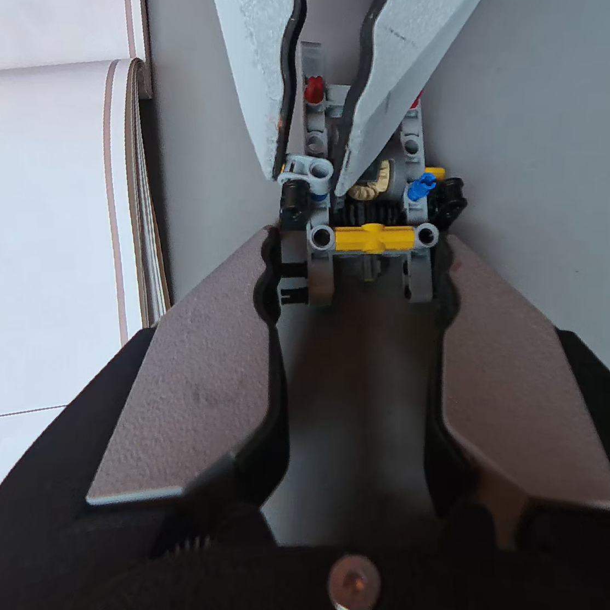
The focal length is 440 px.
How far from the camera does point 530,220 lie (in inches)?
5.73

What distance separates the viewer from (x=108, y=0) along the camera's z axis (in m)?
0.174

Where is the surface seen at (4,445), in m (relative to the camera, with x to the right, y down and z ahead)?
(-0.087, 0.040, 0.147)

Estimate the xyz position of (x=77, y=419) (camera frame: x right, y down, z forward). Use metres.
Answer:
(-0.036, 0.018, 0.080)

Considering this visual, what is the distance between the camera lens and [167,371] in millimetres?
87

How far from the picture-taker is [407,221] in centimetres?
13.9

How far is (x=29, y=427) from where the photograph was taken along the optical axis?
14.7 centimetres

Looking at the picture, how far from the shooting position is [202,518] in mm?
70

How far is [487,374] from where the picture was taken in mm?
79

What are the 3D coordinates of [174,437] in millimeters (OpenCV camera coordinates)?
(-20, 21, 75)

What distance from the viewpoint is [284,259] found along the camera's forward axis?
0.149 meters

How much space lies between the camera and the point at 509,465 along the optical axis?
0.065 m
